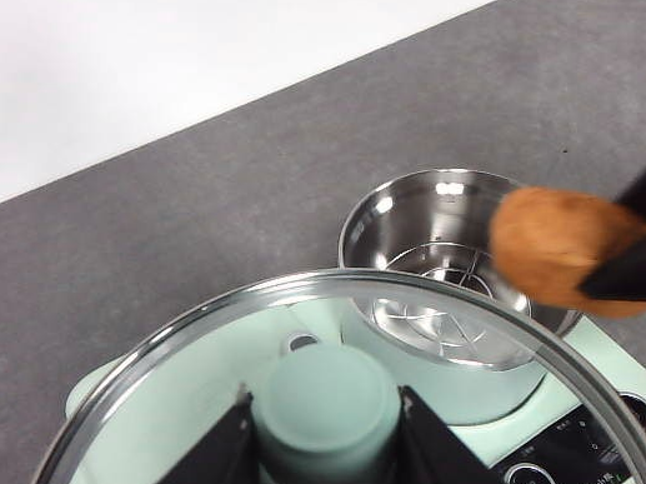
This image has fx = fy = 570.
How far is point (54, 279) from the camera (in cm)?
53.7
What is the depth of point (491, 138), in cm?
64.1
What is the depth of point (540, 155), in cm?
62.1
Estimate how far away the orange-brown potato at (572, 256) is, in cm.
23.6
